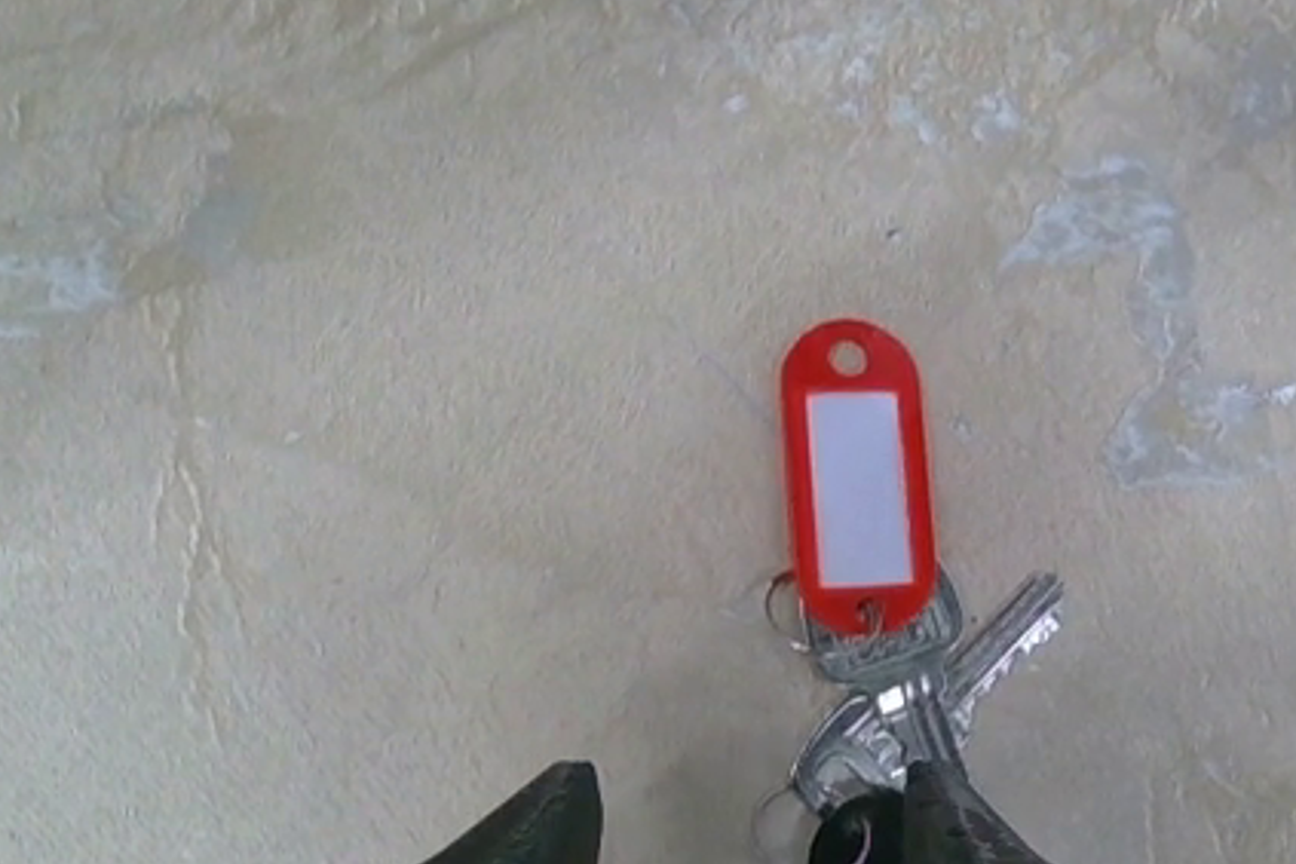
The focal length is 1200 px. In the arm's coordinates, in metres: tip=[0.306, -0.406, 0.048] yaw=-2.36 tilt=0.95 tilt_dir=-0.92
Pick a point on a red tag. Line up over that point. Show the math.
Red tag: at (850, 390)
Going straight down, the gripper lands at: (722, 781)
Error right in the image ≈ 0.020 m
Error up in the image ≈ 0.059 m
Image right, in the arm's axes = (cos(yaw), sin(yaw)) = (cos(-2.36), sin(-2.36)) = (-0.710, -0.704)
Image up, in the arm's axes = (-sin(yaw), cos(yaw)) = (0.704, -0.710)
Move = error right × image right + error up × image up = 0.020 × (-0.710, -0.704) + 0.059 × (0.704, -0.710) = (0.027, -0.056) m
Target = tip + move = (0.306, -0.406) + (0.027, -0.056) = (0.333, -0.462) m
Distance to move = √(0.027² + (-0.056)²) = 0.062 m
Lined up before the move (within 0.02 m)? 0.062 ≥ 0.02, so no
